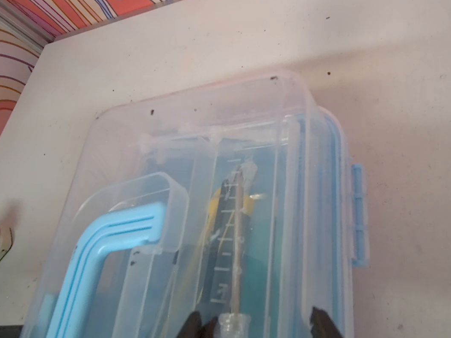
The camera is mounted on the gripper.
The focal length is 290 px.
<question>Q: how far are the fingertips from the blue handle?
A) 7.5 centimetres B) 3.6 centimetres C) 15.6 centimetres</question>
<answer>A</answer>
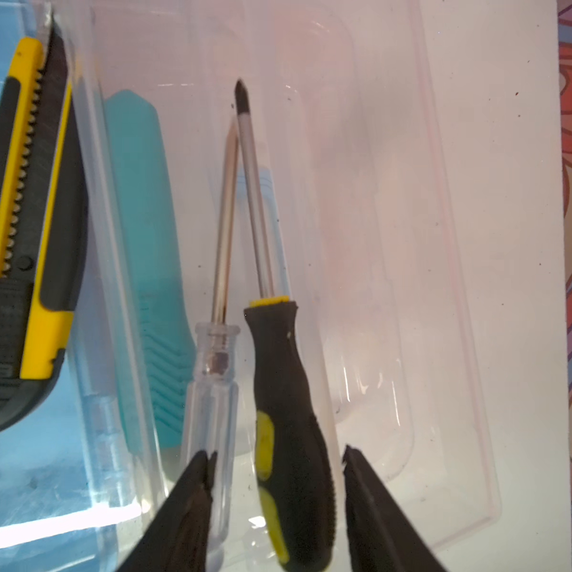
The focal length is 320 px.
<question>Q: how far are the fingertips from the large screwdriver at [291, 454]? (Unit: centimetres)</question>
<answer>1.0 centimetres</answer>
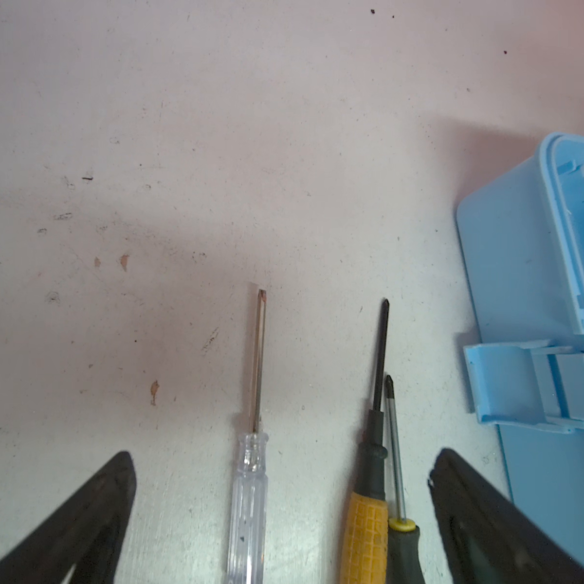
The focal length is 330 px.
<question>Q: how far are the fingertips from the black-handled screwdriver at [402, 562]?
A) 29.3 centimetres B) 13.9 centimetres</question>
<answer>B</answer>
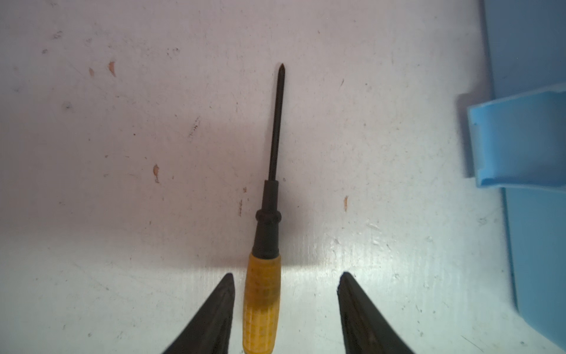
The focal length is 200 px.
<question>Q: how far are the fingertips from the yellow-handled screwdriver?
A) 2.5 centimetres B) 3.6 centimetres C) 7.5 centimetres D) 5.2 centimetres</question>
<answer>A</answer>
